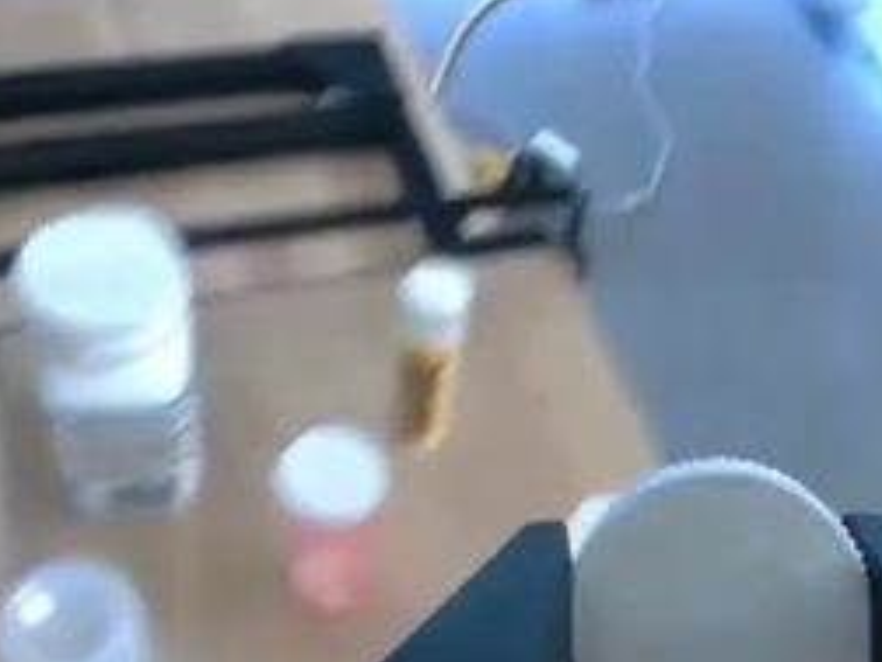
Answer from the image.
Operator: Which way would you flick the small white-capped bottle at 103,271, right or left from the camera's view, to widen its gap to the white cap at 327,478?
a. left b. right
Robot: a
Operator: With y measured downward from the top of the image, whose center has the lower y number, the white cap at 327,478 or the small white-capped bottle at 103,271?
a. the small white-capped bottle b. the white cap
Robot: a
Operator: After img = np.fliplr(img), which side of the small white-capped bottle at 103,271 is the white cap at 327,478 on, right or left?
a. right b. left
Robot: b
